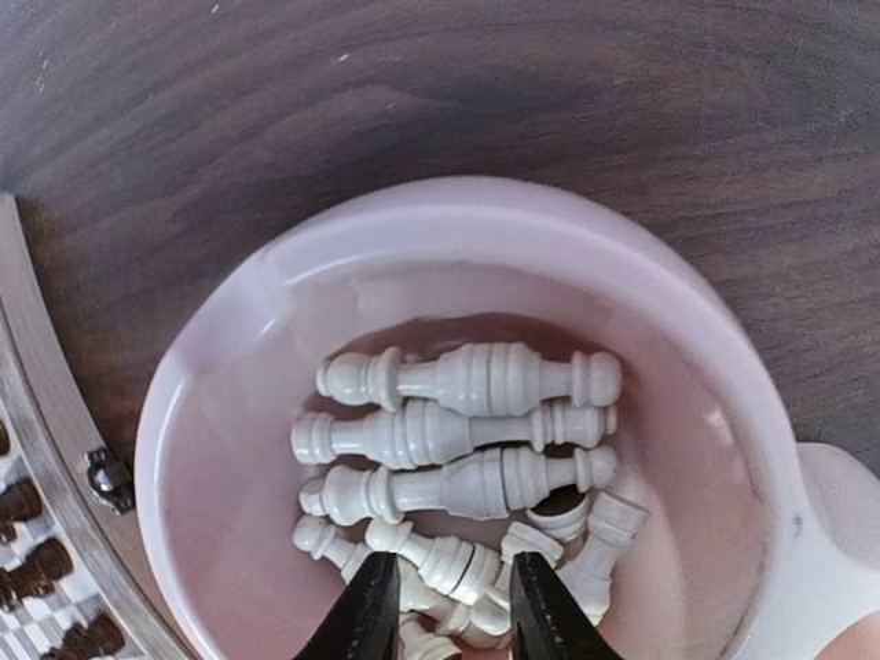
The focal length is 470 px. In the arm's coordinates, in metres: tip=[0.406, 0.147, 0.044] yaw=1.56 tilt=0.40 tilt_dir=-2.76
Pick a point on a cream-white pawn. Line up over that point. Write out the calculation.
Cream-white pawn: pixel (477, 378)
Spot straight below the gripper: (467, 533)
Offset right in the picture ≈ 0.005 m
Offset up in the picture ≈ 0.044 m
Picture right, in the arm's axes = (cos(yaw), sin(yaw)) = (cos(1.56), sin(1.56)) = (0.011, 1.000)
Picture up, in the arm's axes = (-sin(yaw), cos(yaw)) = (-1.000, 0.011)
Move = offset right · picture right + offset up · picture up = 0.005 · (0.011, 1.000) + 0.044 · (-1.000, 0.011) = (-0.044, 0.005) m
Goal = tip + move = (0.406, 0.147) + (-0.044, 0.005) = (0.362, 0.152) m
Length of the move = √((-0.044)² + 0.005²) = 0.044 m
Already lined up (within 0.02 m)? 0.044 ≥ 0.02, so no
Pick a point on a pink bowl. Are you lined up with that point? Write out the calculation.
Pink bowl: pixel (422, 267)
Spot straight below the gripper: (467, 533)
Offset right in the picture ≈ -0.001 m
Offset up in the picture ≈ 0.065 m
Picture right, in the arm's axes = (cos(yaw), sin(yaw)) = (cos(1.56), sin(1.56)) = (0.011, 1.000)
Picture up, in the arm's axes = (-sin(yaw), cos(yaw)) = (-1.000, 0.011)
Move = offset right · picture right + offset up · picture up = -0.001 · (0.011, 1.000) + 0.065 · (-1.000, 0.011) = (-0.065, 0.000) m
Goal = tip + move = (0.406, 0.147) + (-0.065, 0.000) = (0.341, 0.147) m
Length of the move = √((-0.065)² + 0.000²) = 0.065 m
Lined up (within 0.02 m)? 0.065 ≥ 0.02, so no
